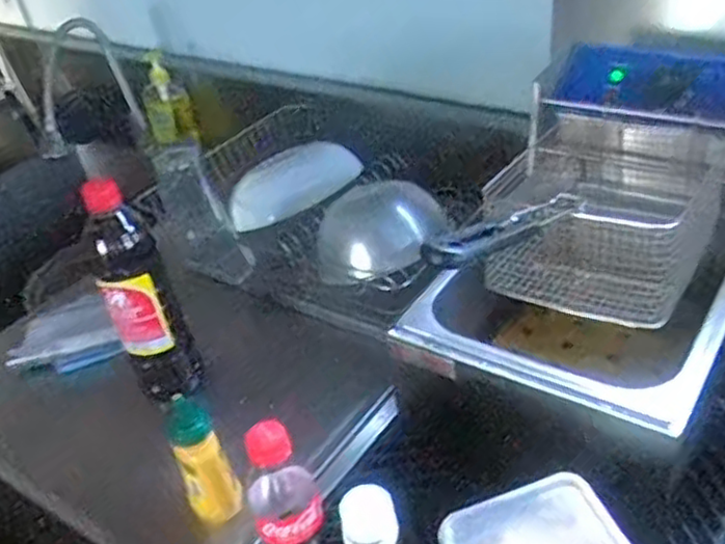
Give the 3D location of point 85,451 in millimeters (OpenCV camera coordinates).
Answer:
(-357, 232, 959)

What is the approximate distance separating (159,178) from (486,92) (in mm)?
571

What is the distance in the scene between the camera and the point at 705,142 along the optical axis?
696mm

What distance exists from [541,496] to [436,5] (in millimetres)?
927

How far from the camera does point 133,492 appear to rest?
3.120 feet

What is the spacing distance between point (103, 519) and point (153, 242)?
1.232 feet

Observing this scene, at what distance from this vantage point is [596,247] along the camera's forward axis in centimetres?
60.0

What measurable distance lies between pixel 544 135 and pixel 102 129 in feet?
3.155

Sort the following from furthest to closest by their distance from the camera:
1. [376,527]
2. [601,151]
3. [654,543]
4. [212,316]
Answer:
[212,316] > [601,151] > [654,543] > [376,527]

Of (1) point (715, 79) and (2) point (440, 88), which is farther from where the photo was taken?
(2) point (440, 88)

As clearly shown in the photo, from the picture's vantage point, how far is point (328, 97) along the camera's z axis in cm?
127.6

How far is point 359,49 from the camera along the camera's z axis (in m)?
1.450

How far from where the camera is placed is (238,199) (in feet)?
3.513

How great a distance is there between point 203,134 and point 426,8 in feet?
1.584

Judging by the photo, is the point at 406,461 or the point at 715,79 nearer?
the point at 406,461

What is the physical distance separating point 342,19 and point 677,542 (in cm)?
113.4

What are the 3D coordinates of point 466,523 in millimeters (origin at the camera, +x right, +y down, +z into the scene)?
(77, 186, 529)

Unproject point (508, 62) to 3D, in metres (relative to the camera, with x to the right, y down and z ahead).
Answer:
(0.227, -0.324, 1.124)

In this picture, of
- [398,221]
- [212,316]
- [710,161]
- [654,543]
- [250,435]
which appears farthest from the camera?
[212,316]

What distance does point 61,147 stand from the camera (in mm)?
1253

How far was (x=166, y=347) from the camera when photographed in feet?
2.678

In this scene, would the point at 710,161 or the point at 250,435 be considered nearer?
the point at 250,435

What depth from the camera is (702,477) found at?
0.645 m
